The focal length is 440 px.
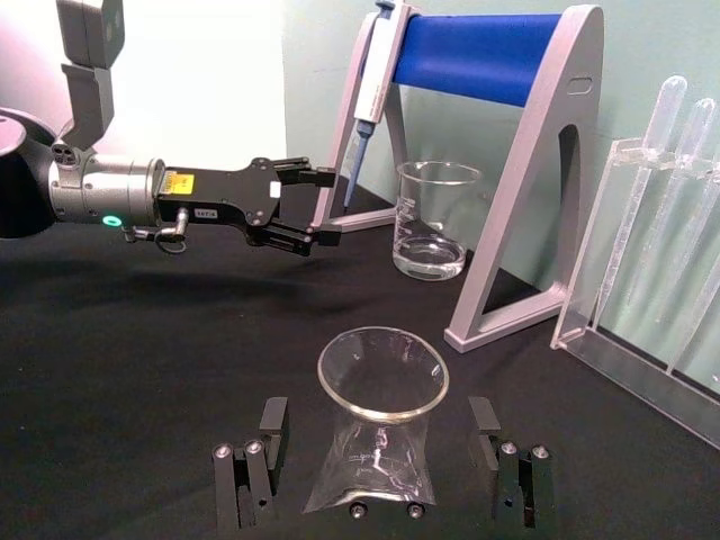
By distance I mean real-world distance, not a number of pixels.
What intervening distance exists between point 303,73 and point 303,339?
0.712 meters

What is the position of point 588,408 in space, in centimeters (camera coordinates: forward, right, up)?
(33.6, 17.7, -10.6)

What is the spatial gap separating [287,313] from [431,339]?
14.1 cm

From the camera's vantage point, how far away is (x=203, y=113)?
3.218ft

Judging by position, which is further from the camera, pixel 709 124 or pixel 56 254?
pixel 56 254

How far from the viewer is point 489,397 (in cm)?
34.3

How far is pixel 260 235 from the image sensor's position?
35.3 cm

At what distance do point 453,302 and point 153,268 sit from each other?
33.8cm

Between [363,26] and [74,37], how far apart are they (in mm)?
326

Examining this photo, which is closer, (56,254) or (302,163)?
(302,163)

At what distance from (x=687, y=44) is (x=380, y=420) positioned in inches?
14.93

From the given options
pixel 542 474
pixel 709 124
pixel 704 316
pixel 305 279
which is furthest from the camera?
pixel 305 279

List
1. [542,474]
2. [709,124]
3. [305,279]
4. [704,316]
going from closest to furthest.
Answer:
[542,474] < [709,124] < [704,316] < [305,279]

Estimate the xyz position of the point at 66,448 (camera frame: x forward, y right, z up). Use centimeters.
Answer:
(28.7, -19.0, -11.7)

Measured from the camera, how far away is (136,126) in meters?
0.935

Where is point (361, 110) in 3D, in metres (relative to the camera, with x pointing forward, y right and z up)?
(0.481, 0.005, 0.173)

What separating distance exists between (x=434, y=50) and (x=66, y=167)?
0.336m

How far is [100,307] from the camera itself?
1.414ft

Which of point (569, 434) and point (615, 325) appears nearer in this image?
point (569, 434)

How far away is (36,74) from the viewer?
0.824 meters

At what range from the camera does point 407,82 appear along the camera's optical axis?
1.511 feet

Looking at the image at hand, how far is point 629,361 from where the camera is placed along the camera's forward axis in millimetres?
375

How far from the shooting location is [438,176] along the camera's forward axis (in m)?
0.524
